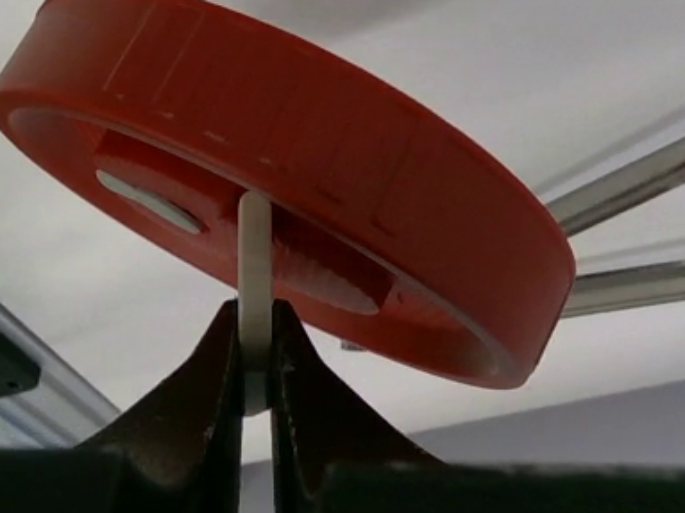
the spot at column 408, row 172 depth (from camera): 9.8 cm
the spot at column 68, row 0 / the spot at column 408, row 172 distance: 6.1 cm
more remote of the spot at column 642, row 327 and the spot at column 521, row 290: the spot at column 642, row 327
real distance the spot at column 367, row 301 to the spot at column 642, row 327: 27.8 cm
